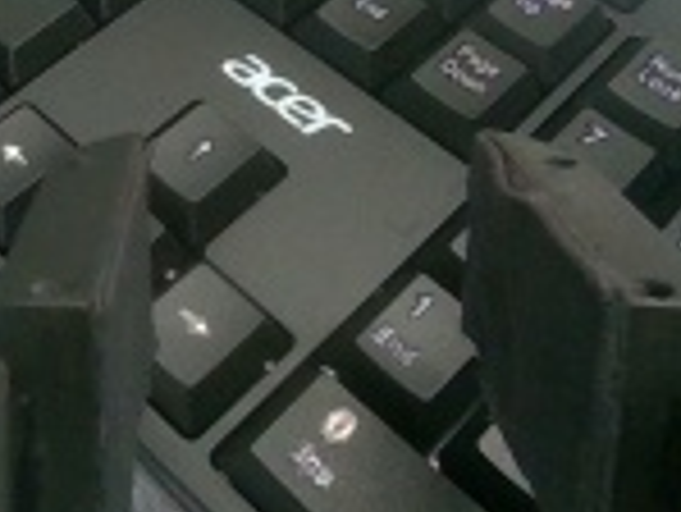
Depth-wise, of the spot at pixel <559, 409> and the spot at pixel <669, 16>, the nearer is the spot at pixel <559, 409>.
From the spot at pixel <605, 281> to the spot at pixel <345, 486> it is 5.5 cm.
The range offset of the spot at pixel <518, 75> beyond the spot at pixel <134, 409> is 6.7 cm.
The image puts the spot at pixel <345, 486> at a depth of 12.0 cm.
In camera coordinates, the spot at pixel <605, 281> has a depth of 7.5 cm.
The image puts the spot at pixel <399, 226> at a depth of 14.2 cm.
